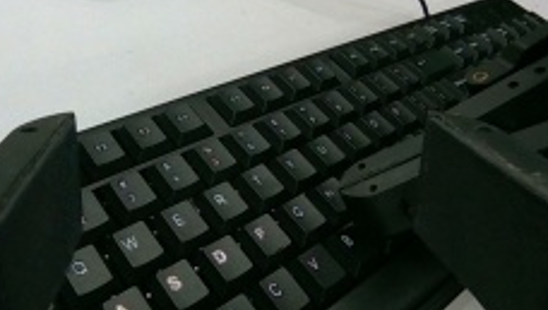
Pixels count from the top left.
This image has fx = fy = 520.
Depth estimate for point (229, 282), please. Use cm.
17.2cm.
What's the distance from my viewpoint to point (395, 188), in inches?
7.2in.
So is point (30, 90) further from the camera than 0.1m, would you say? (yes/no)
Yes.
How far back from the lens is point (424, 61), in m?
0.305m.
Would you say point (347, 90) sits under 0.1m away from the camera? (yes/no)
No.
